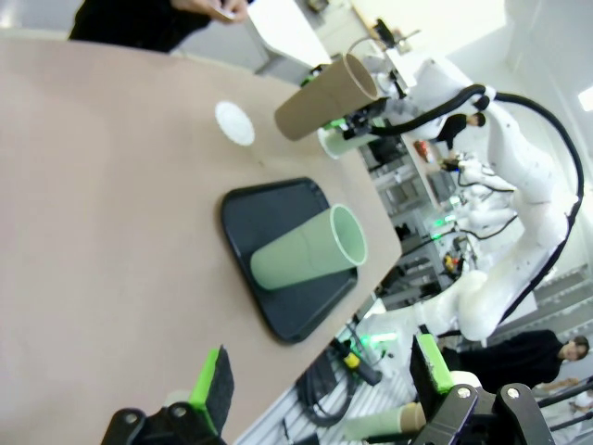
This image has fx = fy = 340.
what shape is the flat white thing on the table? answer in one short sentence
it's round, like a flat circle.

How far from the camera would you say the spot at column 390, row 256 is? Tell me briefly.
Roughly 0.99 m.

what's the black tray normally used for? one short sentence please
it's normally used for holding or carrying things.

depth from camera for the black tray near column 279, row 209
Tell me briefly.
Roughly 0.62 m from the viewpoint.

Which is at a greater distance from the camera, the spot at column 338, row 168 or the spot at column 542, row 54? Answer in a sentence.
I think the spot at column 542, row 54.

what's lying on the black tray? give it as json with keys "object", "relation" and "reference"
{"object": "green cup", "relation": "on", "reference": "black tray"}

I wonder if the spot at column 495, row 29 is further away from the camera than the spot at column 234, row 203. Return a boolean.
True

